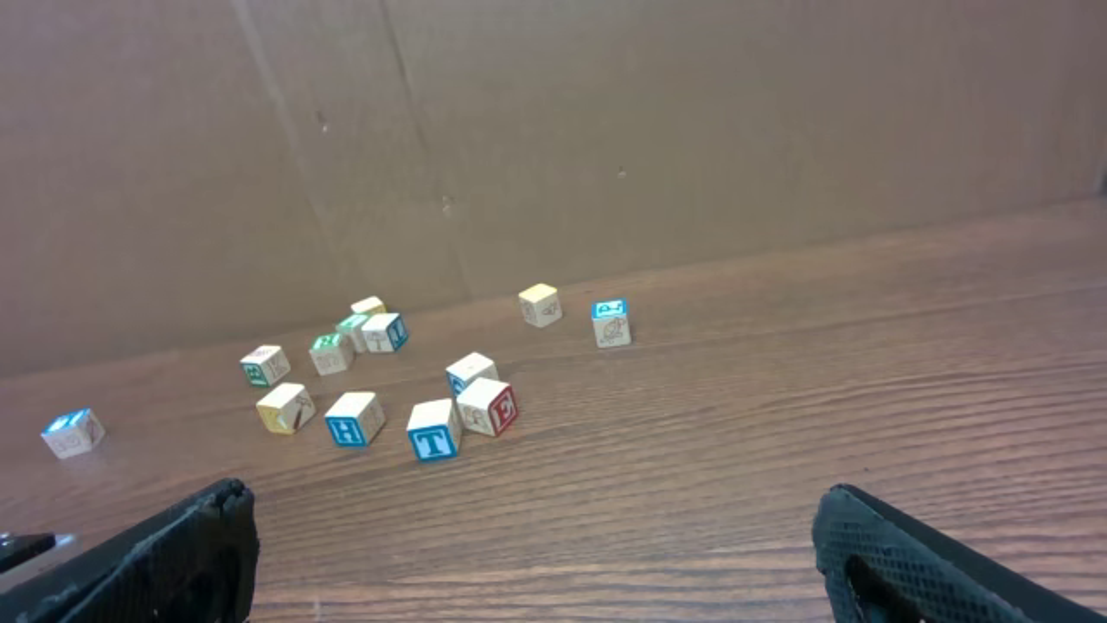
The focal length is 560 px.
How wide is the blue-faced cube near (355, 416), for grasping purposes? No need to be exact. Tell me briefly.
Width-wise, the blue-faced cube near (355, 416) comes in at 4 centimetres.
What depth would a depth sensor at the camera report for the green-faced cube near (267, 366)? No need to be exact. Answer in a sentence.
From where the picture was taken, the green-faced cube near (267, 366) is about 56 centimetres away.
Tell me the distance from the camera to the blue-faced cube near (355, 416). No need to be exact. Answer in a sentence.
The distance between the lens and the blue-faced cube near (355, 416) is 43 centimetres.
